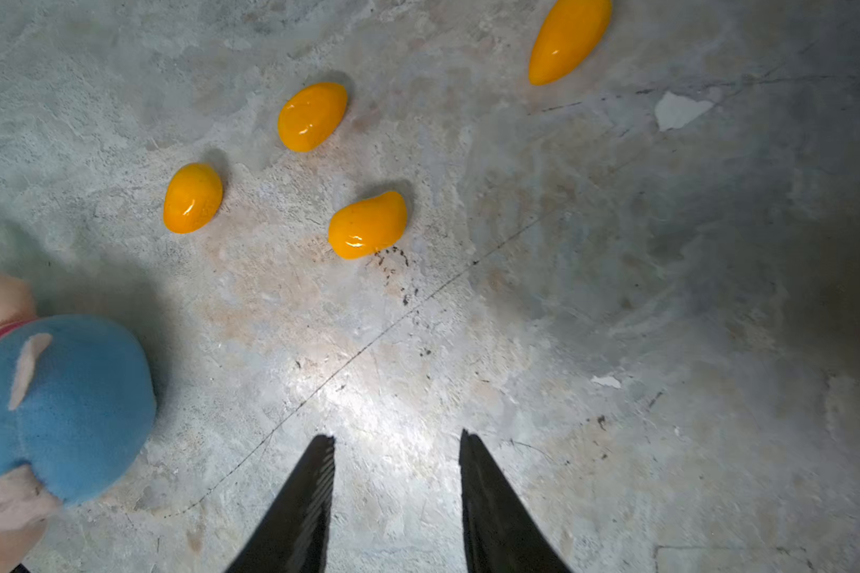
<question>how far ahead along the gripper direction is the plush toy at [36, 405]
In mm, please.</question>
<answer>About 45 mm.</answer>
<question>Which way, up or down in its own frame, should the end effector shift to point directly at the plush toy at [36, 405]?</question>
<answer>Down.</answer>
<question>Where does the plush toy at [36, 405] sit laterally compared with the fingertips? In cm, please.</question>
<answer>15.1 cm left.</answer>
